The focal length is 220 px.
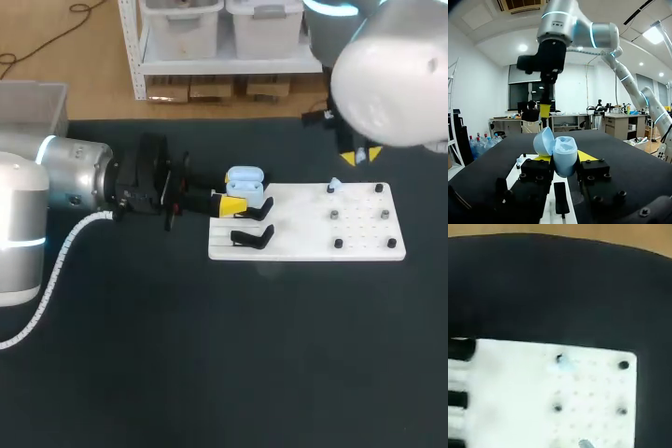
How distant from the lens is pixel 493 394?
24.9 centimetres

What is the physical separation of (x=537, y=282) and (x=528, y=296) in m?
0.025

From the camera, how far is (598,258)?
32.7cm

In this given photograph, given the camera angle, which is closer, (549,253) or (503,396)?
(503,396)

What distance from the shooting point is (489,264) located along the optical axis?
31.4 cm

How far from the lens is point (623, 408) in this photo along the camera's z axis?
250 millimetres

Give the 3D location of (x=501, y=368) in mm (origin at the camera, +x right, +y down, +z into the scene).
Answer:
(-72, 37, 259)

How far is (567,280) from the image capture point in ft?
1.017

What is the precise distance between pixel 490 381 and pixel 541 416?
2.99 inches

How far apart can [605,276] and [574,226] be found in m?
1.201

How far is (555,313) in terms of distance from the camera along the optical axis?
0.292 metres

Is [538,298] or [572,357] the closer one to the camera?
[572,357]

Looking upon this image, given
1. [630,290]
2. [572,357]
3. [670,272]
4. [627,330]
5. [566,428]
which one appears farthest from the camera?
[670,272]

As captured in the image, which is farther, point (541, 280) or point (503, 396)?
point (541, 280)

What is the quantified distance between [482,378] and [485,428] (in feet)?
0.196

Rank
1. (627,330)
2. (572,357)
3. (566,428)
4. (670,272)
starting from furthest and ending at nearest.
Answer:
(670,272) > (627,330) > (572,357) > (566,428)

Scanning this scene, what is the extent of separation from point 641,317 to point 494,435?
253 mm

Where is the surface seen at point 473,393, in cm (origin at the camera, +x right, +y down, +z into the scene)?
(-10.9, 6.5, 24.8)

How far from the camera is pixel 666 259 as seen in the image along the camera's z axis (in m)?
0.343

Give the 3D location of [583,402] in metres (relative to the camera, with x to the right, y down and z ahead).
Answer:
(0.027, 0.079, 0.251)

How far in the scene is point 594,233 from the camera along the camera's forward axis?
4.322ft

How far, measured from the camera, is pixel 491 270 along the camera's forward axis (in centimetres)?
31.0

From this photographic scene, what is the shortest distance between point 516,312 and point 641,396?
0.659 ft
